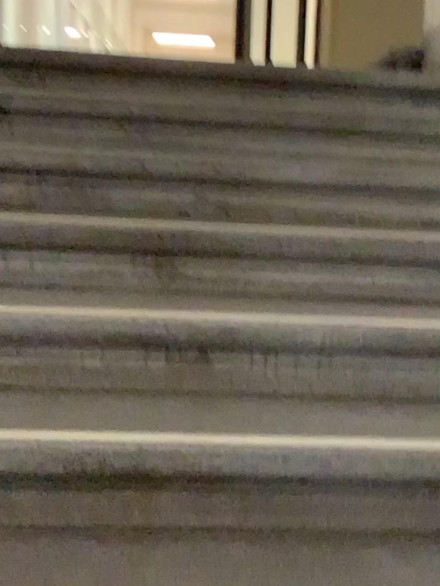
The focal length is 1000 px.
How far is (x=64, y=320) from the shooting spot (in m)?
1.86

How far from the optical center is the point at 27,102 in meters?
2.65

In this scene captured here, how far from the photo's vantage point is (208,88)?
8.99 feet

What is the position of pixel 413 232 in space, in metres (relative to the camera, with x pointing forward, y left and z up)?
(2.29, -0.45, 0.14)

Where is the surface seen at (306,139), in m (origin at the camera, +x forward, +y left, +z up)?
(2.65, -0.23, 0.41)

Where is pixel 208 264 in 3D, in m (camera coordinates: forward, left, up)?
(2.12, 0.02, 0.06)

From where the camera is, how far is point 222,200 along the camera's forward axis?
7.85 ft

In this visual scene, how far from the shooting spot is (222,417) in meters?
1.67

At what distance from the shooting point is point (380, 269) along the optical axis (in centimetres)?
215

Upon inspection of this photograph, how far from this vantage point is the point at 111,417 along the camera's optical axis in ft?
5.44

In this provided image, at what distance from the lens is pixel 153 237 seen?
220cm

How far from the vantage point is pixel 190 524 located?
1538 millimetres
